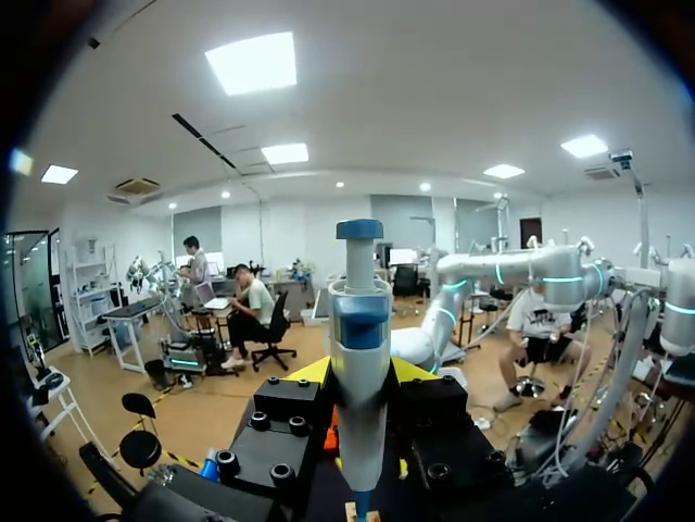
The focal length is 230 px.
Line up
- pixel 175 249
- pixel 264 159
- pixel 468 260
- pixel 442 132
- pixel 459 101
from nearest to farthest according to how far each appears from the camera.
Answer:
pixel 468 260, pixel 459 101, pixel 442 132, pixel 264 159, pixel 175 249

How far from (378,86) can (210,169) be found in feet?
8.822

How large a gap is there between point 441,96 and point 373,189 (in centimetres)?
344.9

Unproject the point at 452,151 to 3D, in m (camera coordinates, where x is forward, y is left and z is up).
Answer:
(2.864, -1.386, 1.763)

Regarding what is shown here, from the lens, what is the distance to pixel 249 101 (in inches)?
55.53

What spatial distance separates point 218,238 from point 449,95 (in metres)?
5.488

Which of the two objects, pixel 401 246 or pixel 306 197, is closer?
pixel 306 197

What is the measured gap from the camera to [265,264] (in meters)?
5.103

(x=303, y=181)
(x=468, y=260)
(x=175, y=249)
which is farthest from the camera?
(x=175, y=249)

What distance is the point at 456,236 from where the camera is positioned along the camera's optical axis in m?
5.853

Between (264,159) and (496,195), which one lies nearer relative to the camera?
(264,159)

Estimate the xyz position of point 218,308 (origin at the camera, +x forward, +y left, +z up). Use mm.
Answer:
(2102, 1472, -388)

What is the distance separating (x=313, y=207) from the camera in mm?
5212

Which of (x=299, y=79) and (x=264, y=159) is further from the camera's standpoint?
(x=264, y=159)

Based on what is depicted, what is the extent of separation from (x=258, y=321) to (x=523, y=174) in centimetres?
512.6

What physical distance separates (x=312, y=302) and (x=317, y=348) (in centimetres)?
147.1

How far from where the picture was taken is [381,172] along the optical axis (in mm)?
3721

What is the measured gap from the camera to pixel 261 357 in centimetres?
238.4

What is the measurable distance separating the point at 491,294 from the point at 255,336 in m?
3.430

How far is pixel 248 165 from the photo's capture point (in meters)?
2.963

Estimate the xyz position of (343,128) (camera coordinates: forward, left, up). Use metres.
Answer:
(2.252, 0.163, 1.615)

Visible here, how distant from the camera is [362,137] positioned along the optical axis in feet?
8.283

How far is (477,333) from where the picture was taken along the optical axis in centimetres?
305.2
